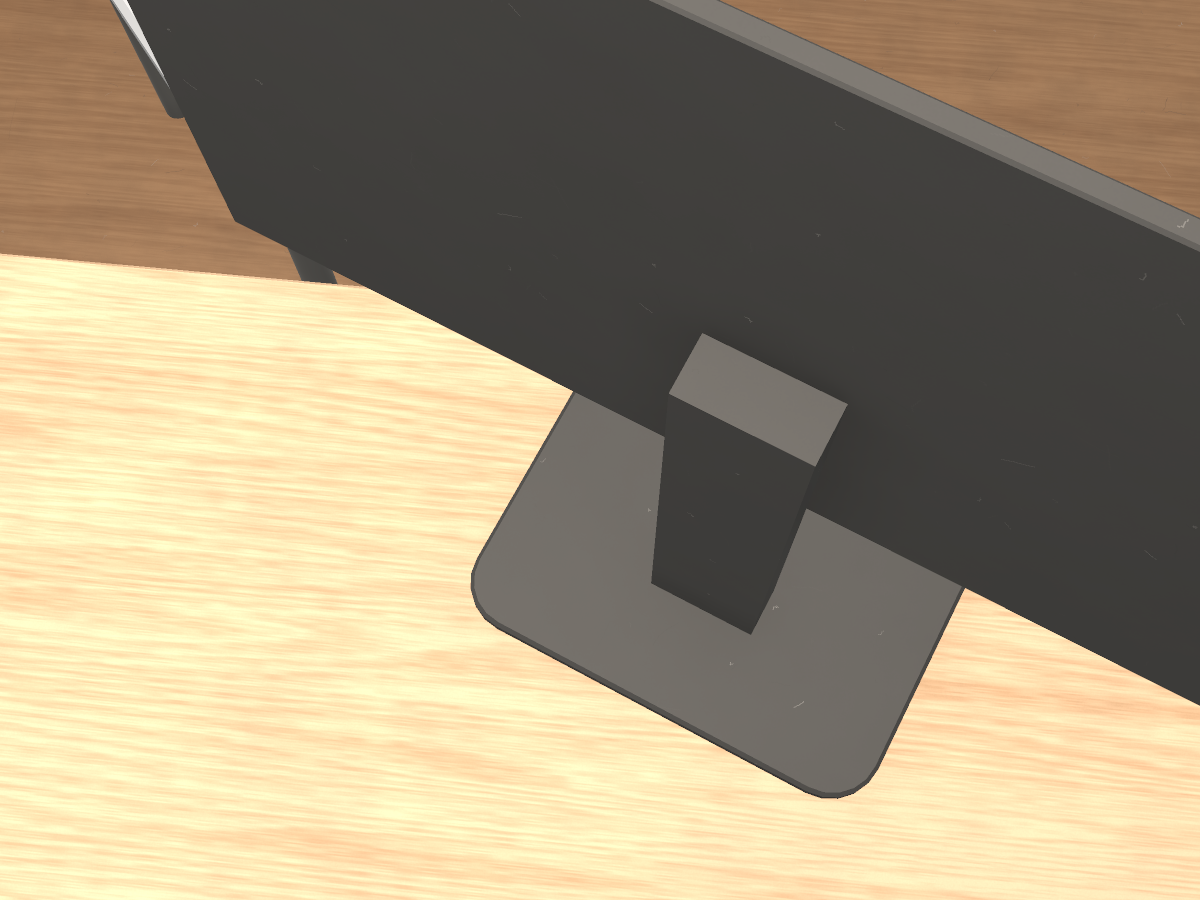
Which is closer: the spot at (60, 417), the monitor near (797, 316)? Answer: monitor near (797, 316)
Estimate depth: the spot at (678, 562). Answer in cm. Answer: 75.1
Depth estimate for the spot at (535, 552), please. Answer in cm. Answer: 81.9
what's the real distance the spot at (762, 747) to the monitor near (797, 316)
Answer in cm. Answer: 32.8
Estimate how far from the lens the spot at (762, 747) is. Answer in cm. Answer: 78.8
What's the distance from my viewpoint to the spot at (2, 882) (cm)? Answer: 78.1
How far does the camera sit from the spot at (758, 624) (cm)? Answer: 80.7
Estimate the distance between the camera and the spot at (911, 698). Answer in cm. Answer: 79.7
